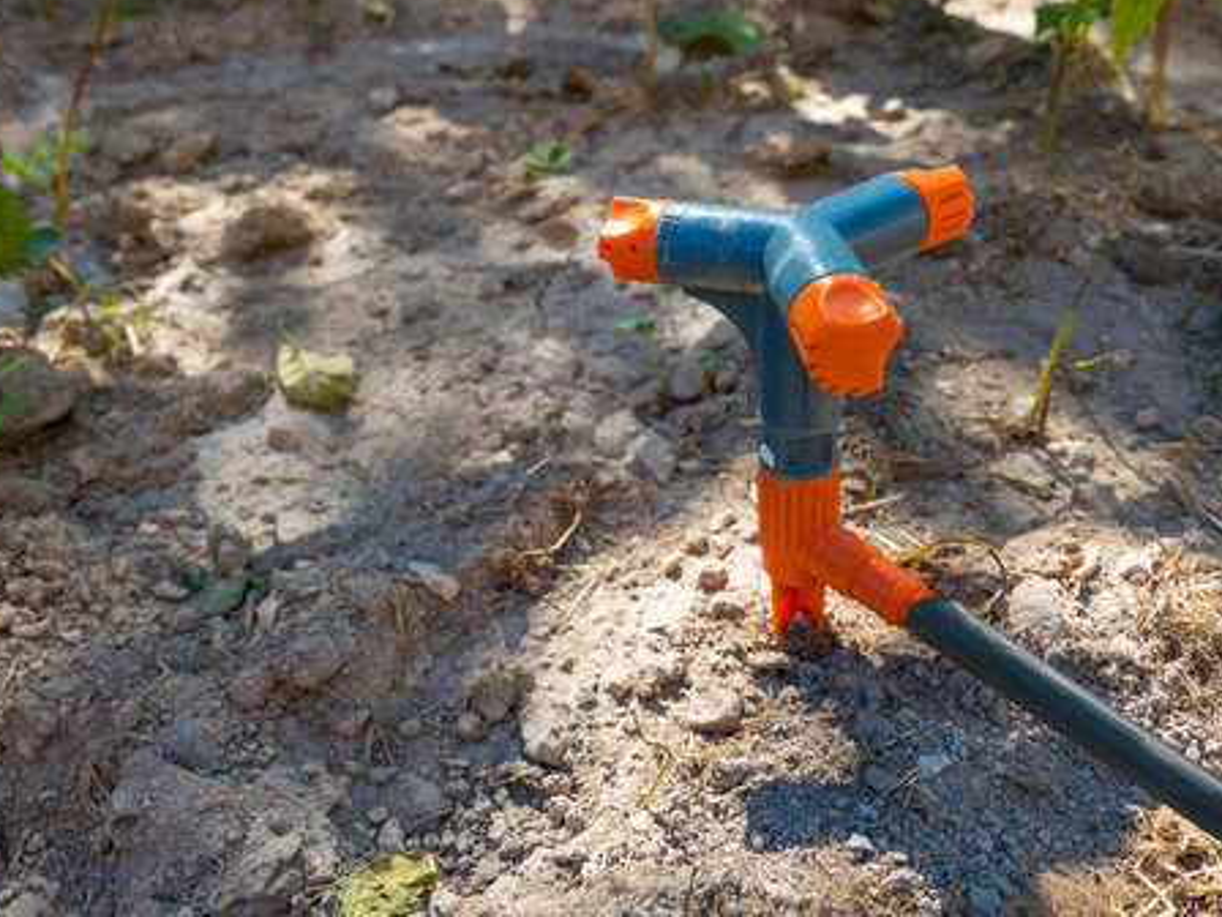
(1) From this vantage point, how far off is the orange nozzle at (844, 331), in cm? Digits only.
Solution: 44
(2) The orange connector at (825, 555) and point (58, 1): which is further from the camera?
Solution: point (58, 1)
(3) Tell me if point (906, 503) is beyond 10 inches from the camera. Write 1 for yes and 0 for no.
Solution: 1
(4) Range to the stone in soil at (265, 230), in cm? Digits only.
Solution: 80
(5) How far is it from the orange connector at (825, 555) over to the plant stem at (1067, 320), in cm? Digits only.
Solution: 16
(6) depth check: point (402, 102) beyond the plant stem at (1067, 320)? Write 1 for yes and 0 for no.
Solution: 1
